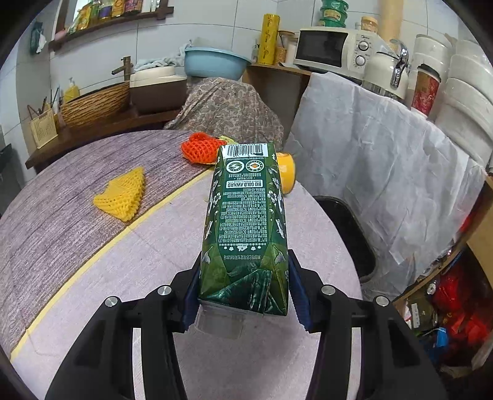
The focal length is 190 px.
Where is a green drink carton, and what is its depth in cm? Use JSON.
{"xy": [246, 222], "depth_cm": 10.0}
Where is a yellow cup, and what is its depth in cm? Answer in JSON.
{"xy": [286, 174], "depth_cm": 26.1}
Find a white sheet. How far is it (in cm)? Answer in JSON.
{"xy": [385, 160], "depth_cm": 43.6}
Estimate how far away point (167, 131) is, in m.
0.457
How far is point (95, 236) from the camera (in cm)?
19.7
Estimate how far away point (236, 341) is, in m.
0.141
